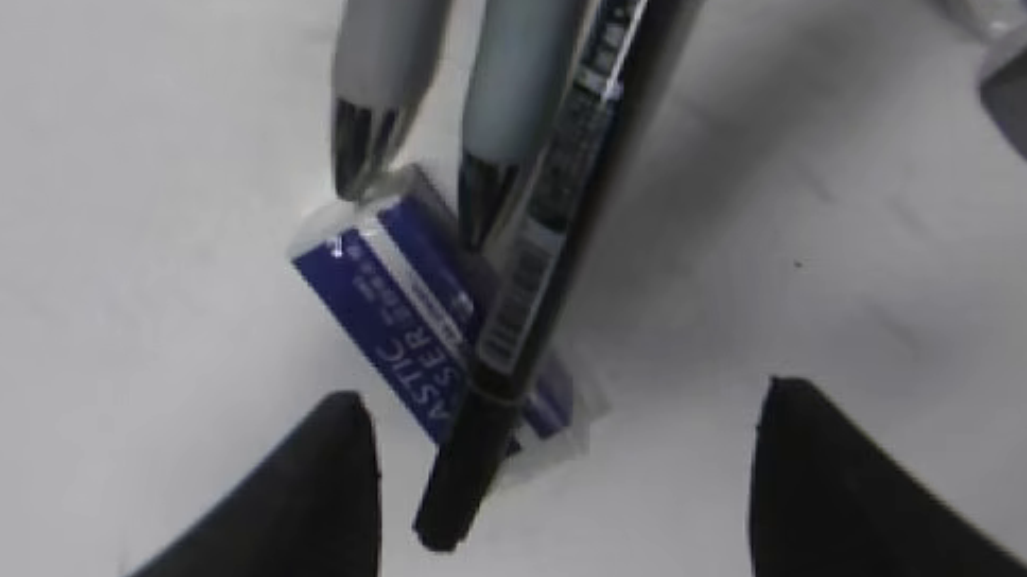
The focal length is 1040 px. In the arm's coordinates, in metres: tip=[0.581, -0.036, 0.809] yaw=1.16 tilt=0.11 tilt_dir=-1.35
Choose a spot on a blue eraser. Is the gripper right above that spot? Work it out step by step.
Blue eraser: at (438, 325)
Where the gripper would land: (584, 299)
Error right in the image ≈ -0.020 m
Error up in the image ≈ 0.001 m
Image right, in the arm's axes = (cos(yaw), sin(yaw)) = (cos(1.16), sin(1.16)) = (0.399, 0.917)
Image up, in the arm's axes = (-sin(yaw), cos(yaw)) = (-0.917, 0.399)
Move = error right × image right + error up × image up = -0.020 × (0.399, 0.917) + 0.001 × (-0.917, 0.399) = (-0.009, -0.018) m
Target = tip + move = (0.581, -0.036) + (-0.009, -0.018) = (0.572, -0.054) m
Length of the move = √((-0.009)² + (-0.018)²) = 0.02012 m
Lined up (within 0.02 m)? 0.02012 ≥ 0.02, so no
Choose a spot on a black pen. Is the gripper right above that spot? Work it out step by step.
Black pen: at (573, 185)
Where the gripper would land: (584, 299)
Error right in the image ≈ -0.001 m
Error up in the image ≈ 0.023 m
Image right, in the arm's axes = (cos(yaw), sin(yaw)) = (cos(1.16), sin(1.16)) = (0.399, 0.917)
Image up, in the arm's axes = (-sin(yaw), cos(yaw)) = (-0.917, 0.399)
Move = error right × image right + error up × image up = -0.001 × (0.399, 0.917) + 0.023 × (-0.917, 0.399) = (-0.021, 0.008) m
Target = tip + move = (0.581, -0.036) + (-0.021, 0.008) = (0.560, -0.028) m
Length of the move = √((-0.021)² + 0.008²) = 0.022 m
Lined up (within 0.02 m)? 0.022 ≥ 0.02, so no
